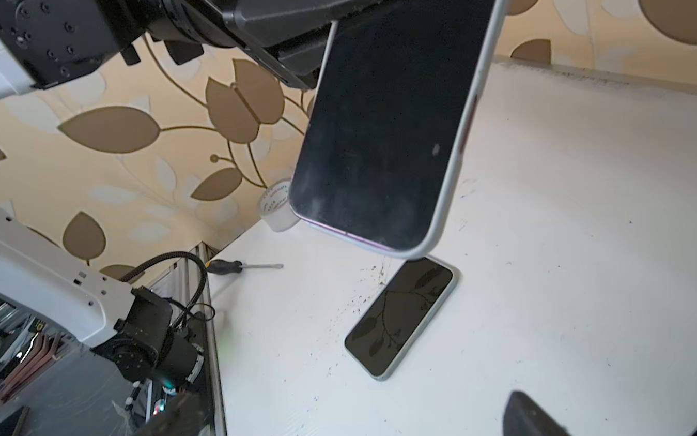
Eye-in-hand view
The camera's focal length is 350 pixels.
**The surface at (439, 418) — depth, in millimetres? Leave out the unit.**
334

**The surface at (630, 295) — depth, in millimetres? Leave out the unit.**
324

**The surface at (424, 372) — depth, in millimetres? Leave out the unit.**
369

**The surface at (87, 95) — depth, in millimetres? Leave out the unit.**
595

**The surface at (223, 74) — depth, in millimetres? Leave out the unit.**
664

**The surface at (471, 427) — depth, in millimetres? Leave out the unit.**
316

